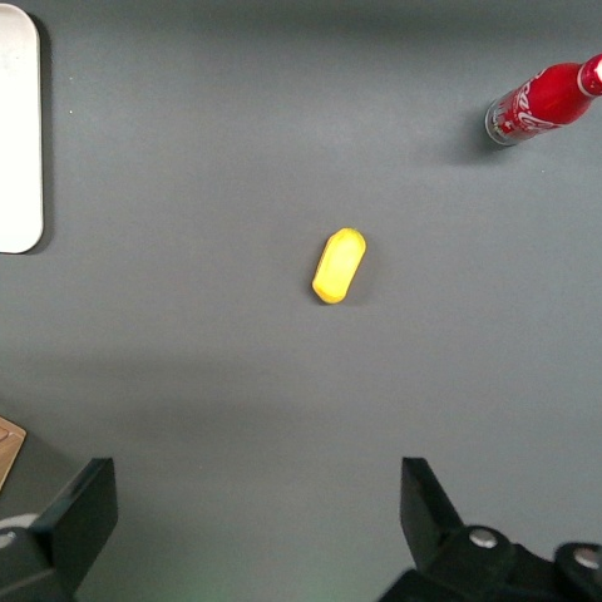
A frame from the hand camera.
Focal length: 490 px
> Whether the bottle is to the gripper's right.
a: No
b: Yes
b
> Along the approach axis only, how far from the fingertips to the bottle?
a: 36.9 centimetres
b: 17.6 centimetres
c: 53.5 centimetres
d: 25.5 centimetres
d
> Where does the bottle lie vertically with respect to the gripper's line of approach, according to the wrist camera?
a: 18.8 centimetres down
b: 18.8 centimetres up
b
